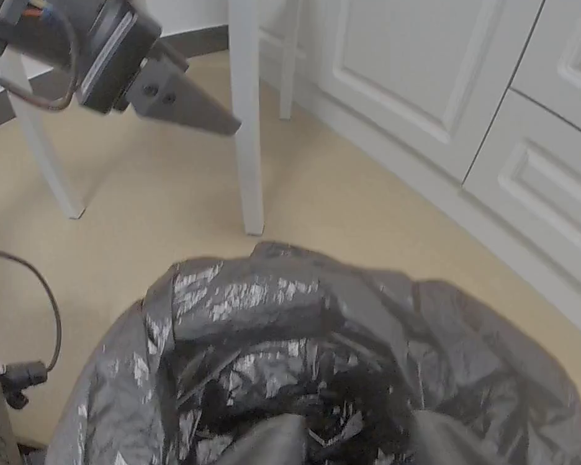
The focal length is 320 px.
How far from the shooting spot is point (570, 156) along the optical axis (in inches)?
12.10

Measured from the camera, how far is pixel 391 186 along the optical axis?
0.59 m

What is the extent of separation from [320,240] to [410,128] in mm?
254

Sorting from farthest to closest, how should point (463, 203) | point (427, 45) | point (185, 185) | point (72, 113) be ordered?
point (72, 113)
point (185, 185)
point (463, 203)
point (427, 45)

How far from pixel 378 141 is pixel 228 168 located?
0.30 metres

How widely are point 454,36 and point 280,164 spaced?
38.4 centimetres

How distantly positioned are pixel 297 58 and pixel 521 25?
515 mm

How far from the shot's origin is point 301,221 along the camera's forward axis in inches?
20.98

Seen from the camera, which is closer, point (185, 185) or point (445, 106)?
point (445, 106)

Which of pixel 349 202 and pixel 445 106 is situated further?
pixel 349 202

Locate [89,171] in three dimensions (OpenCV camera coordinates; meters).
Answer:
(-0.416, -0.126, 0.621)

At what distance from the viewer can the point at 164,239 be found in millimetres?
504

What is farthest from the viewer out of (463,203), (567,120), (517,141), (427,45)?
(463,203)

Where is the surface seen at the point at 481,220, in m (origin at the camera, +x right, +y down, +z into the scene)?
(0.318, -0.023, 0.477)

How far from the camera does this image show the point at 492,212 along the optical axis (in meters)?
0.45

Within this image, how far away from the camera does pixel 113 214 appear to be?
54.1cm

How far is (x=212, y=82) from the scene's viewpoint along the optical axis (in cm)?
89.3

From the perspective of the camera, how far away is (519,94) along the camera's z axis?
1.105 feet

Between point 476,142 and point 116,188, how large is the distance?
0.63 metres

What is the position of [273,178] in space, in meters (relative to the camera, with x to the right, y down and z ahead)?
(-0.033, -0.101, 0.606)

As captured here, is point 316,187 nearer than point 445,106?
No

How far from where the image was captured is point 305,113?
2.551 ft

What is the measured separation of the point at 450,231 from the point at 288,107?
18.22 inches
